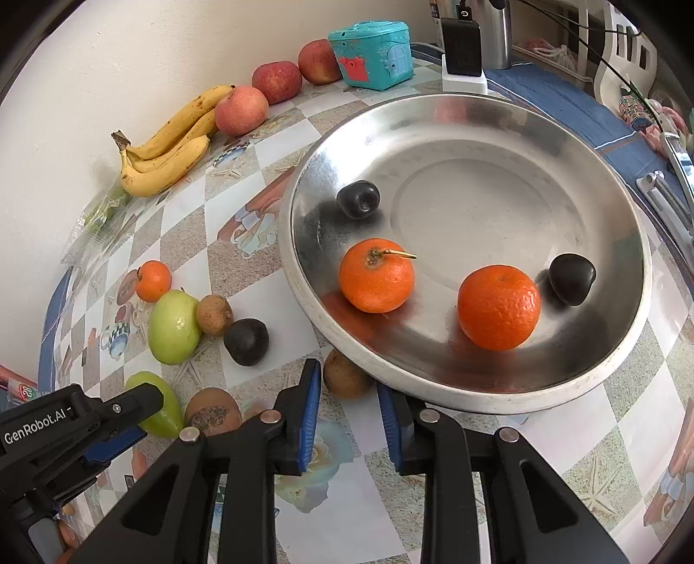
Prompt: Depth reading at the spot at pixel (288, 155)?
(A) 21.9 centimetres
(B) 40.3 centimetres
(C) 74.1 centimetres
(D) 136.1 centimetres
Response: (A)

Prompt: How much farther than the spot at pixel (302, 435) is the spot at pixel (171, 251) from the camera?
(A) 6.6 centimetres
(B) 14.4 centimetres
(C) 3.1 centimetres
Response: (B)

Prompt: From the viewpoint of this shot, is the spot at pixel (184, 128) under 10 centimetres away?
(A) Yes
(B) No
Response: (B)

